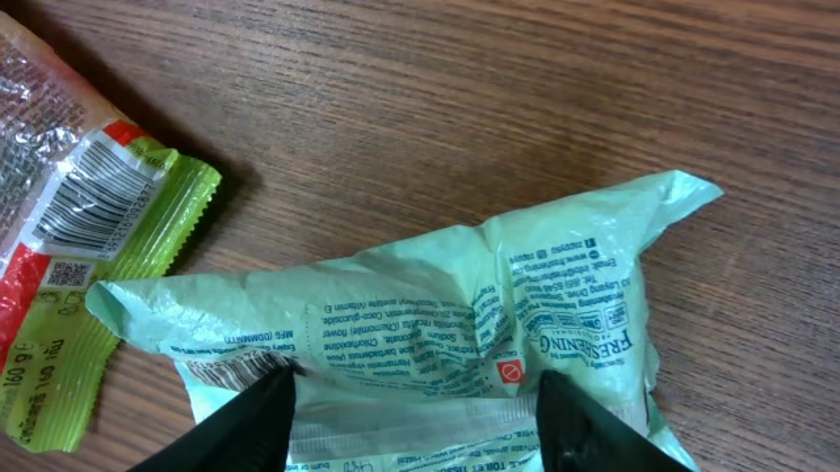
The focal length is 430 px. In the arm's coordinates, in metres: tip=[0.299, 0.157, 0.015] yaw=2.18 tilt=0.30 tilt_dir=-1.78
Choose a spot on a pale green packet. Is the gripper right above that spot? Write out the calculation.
Pale green packet: at (436, 319)
Going straight down, the gripper lands at: (415, 390)
Offset right in the picture ≈ 0.005 m
Offset up in the picture ≈ 0.018 m
Picture right, in the arm's axes = (cos(yaw), sin(yaw)) = (cos(2.18), sin(2.18)) = (-0.572, 0.820)
Picture up, in the arm's axes = (-sin(yaw), cos(yaw)) = (-0.820, -0.572)
Move = offset right × picture right + offset up × picture up = 0.005 × (-0.572, 0.820) + 0.018 × (-0.820, -0.572) = (-0.018, -0.006) m
New position = tip + move = (0.299, 0.157) + (-0.018, -0.006) = (0.281, 0.151) m
Distance to move = √((-0.018)² + (-0.006)²) = 0.019 m
Lined up (within 0.02 m)? 0.019 < 0.02, so yes
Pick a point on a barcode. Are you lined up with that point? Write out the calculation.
Barcode: at (92, 214)
Going straight down, the gripper lands at: (415, 390)
Offset right in the picture ≈ -0.090 m
Offset up in the picture ≈ 0.036 m
Picture right, in the arm's axes = (cos(yaw), sin(yaw)) = (cos(2.18), sin(2.18)) = (-0.572, 0.820)
Picture up, in the arm's axes = (-sin(yaw), cos(yaw)) = (-0.820, -0.572)
Move = offset right × picture right + offset up × picture up = -0.090 × (-0.572, 0.820) + 0.036 × (-0.820, -0.572) = (0.022, -0.094) m
New position = tip + move = (0.299, 0.157) + (0.022, -0.094) = (0.321, 0.063) m
Distance to move = √(0.022² + (-0.094)²) = 0.097 m
Lined up (within 0.02 m)? 0.097 ≥ 0.02, so no
